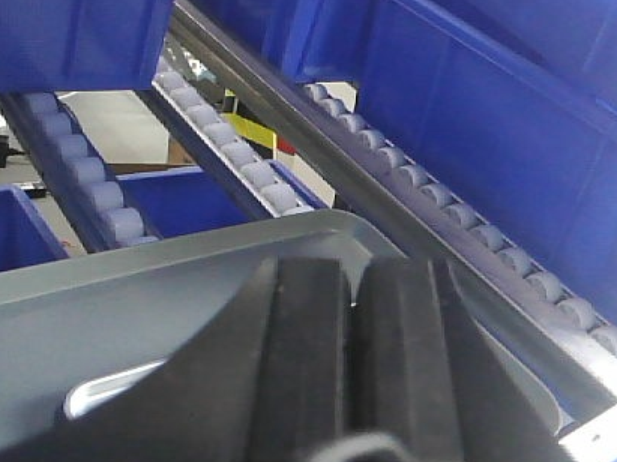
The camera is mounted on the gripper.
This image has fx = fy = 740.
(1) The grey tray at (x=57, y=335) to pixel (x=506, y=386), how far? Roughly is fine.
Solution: Around 16 inches
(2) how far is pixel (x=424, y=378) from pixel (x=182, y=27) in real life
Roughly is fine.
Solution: Around 36 inches
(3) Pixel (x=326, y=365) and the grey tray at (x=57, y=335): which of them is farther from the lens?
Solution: The grey tray at (x=57, y=335)
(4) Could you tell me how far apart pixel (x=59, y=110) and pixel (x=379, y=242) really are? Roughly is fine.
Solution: Around 14 inches
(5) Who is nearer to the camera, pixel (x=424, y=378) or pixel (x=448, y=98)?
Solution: Pixel (x=424, y=378)
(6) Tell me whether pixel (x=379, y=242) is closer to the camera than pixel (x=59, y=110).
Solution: Yep
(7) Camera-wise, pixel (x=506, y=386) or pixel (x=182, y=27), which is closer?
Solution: Pixel (x=506, y=386)
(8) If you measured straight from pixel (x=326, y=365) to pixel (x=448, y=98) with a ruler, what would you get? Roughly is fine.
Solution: Around 26 inches
